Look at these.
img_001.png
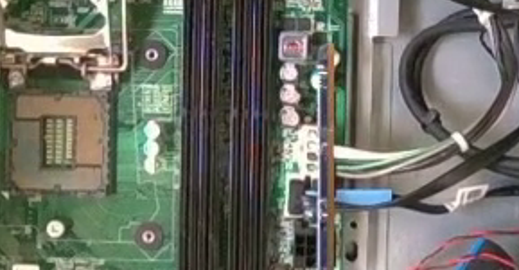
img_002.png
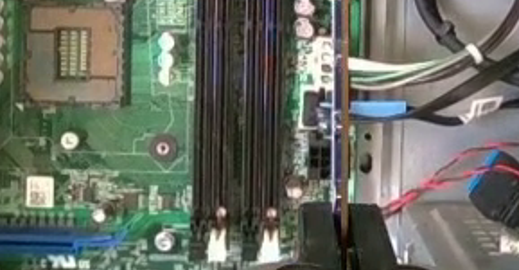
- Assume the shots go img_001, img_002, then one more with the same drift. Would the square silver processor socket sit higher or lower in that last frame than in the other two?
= higher
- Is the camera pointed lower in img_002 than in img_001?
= yes
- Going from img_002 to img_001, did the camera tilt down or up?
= up
